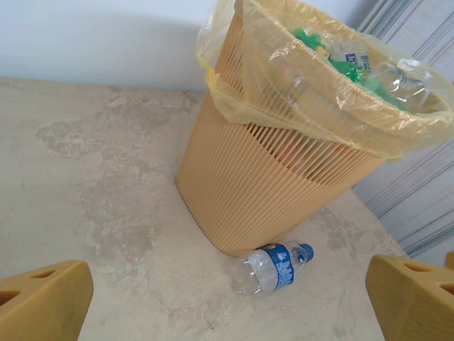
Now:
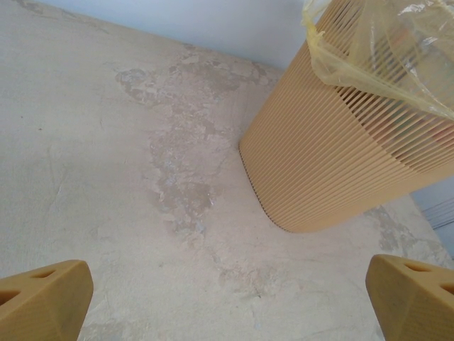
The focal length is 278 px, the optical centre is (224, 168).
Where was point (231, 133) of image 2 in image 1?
[167, 167]
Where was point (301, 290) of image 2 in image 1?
[255, 311]
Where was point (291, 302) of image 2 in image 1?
[246, 326]
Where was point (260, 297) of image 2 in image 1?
[213, 329]
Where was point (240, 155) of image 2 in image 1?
[178, 188]
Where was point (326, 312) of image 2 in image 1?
[283, 326]
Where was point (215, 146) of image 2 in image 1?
[151, 185]
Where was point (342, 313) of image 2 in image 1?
[299, 323]
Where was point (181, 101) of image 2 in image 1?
[110, 145]
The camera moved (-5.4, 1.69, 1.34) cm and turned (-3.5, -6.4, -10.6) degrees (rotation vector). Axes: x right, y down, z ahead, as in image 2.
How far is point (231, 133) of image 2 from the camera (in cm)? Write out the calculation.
In image 1: (167, 167)
Lens distortion: small
With the camera's turn undone = (167, 167) rotated by (3.5, 6.4, 10.6) degrees = (201, 143)
Parallax in x = 201 - 231 = -30 px
Pixels from centre = 201 - 224 = -23 px
Depth = (focal length · move right - pixels from centre · move ahead) / parallax = (278 · (-5.4) - (-23) · 1.34) / (-30) = (-1501.2 - (-30.82)) / (-30) = -1470.38 / (-30) = 49.0 cm
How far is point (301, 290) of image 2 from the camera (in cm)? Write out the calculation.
In image 1: (255, 311)
Lens distortion: small
With the camera's turn undone = (255, 311) rotated by (3.5, 6.4, 10.6) degrees = (260, 298)
Parallax in x = 260 - 301 = -41 px
Pixels from centre = 260 - 224 = 36 px
Depth = (focal length · move right - pixels from centre · move ahead) / parallax = (278 · (-5.4) - 36 · 1.34) / (-41) = (-1501.2 - 48.24) / (-41) = -1549.44 / (-41) = 37.8 cm
